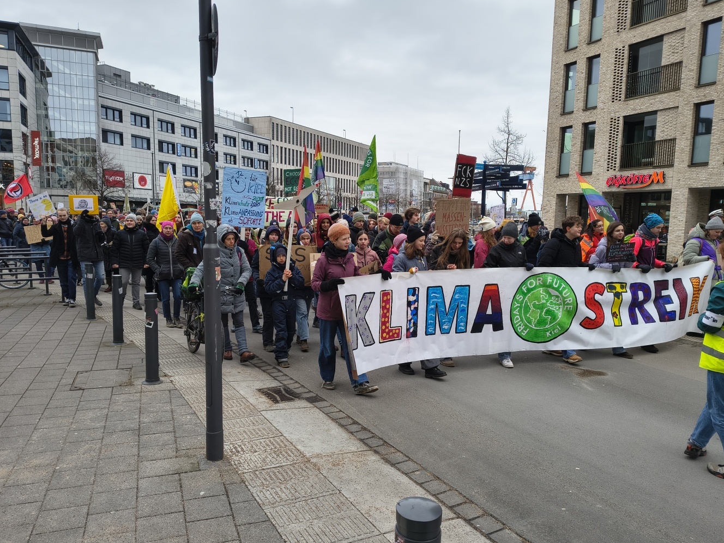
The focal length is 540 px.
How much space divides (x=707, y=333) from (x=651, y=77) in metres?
24.6

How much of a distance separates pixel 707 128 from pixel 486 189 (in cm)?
1191

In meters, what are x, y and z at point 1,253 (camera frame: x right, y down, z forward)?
(-9.41, -0.47, 14.14)

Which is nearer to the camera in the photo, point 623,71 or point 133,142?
point 623,71

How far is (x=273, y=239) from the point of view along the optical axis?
847 centimetres

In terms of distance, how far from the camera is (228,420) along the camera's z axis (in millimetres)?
5269

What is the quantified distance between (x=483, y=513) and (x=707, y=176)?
23.4 meters

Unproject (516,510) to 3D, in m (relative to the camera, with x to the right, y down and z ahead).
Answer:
(1.09, 1.68, 3.77)

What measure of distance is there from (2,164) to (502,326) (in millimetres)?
62602

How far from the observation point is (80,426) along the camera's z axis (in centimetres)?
501

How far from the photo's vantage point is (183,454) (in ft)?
14.6

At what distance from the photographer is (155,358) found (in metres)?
6.28

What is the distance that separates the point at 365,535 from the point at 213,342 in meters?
1.85

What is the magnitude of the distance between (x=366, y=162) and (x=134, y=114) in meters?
66.3

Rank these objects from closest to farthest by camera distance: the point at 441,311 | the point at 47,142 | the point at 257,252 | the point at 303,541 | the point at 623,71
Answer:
the point at 303,541, the point at 441,311, the point at 257,252, the point at 623,71, the point at 47,142

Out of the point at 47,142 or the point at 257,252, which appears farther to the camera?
the point at 47,142

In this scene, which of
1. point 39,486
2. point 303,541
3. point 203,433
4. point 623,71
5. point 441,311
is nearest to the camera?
point 303,541

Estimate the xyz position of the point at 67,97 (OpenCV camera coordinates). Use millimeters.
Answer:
(-35274, -20818, 65023)

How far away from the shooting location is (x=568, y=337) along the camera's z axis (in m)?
7.75

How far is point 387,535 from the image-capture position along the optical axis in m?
3.37

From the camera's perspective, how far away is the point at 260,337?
9.45 meters

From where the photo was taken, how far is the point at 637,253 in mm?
8109

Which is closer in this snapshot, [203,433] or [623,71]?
[203,433]
